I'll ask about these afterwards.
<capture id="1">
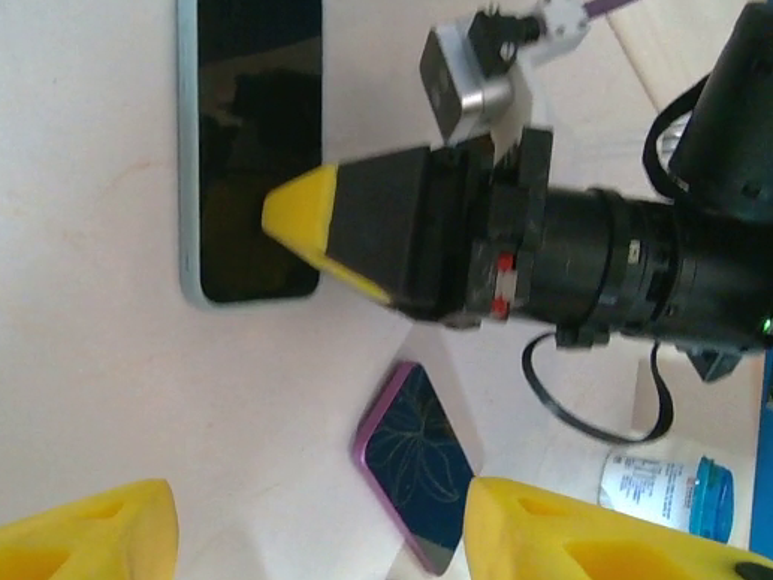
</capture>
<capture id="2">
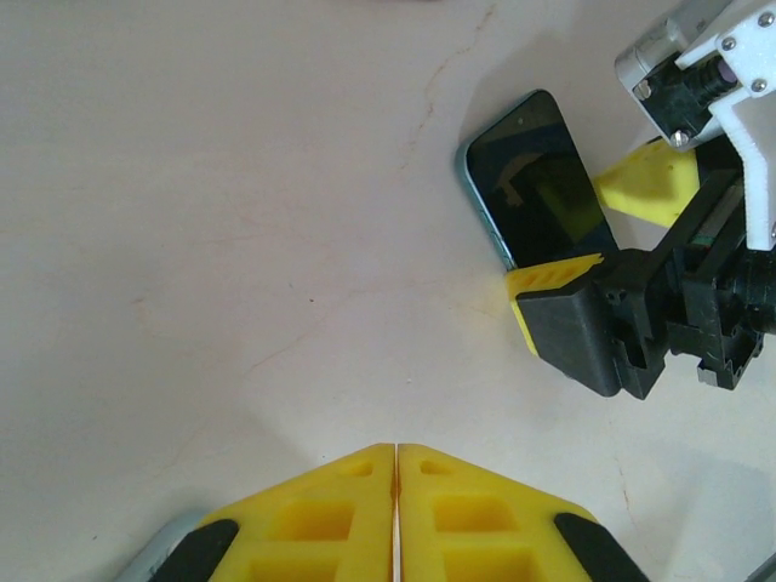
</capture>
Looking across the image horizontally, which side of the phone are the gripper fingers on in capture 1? right
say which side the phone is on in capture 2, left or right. right
